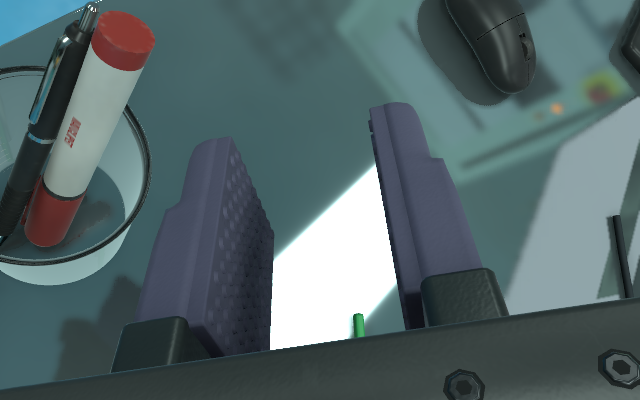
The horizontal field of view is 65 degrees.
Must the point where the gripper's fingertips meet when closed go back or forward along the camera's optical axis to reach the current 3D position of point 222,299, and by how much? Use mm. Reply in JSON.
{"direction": "back", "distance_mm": 39}

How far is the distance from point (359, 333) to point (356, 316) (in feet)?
0.03

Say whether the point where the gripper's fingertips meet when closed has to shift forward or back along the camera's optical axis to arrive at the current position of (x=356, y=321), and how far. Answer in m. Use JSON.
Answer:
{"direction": "forward", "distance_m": 0.173}

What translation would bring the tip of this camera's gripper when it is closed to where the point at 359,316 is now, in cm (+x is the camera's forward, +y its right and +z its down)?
(17.4, 2.5, 7.7)

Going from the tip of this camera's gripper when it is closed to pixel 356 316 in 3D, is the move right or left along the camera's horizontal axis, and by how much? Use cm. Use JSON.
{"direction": "right", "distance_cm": 2.3}

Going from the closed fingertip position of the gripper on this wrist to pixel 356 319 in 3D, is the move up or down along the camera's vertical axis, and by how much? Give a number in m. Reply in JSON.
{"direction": "down", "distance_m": 0.079}

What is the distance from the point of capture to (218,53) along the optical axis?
31.2 cm

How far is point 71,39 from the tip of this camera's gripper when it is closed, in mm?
94

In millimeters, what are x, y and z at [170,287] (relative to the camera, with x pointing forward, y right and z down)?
(89, -27, 16)

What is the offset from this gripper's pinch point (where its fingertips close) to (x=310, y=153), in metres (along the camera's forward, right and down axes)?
(0.193, -0.005, -0.024)

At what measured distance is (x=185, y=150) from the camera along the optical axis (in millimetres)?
289

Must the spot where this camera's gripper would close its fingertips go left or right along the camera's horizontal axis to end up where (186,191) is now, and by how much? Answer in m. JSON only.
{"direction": "left", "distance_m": 0.028}

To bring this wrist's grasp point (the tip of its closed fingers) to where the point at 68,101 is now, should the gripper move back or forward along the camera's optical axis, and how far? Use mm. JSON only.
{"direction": "forward", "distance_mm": 46}

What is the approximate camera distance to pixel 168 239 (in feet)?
0.32

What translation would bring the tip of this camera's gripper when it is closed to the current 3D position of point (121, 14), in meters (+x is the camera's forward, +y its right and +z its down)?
(0.025, -0.061, -0.052)

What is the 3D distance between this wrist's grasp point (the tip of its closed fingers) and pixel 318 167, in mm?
193

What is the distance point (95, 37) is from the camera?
151 millimetres

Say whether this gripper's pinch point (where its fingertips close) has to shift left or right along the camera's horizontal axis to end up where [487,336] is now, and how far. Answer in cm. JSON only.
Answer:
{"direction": "right", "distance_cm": 2.2}
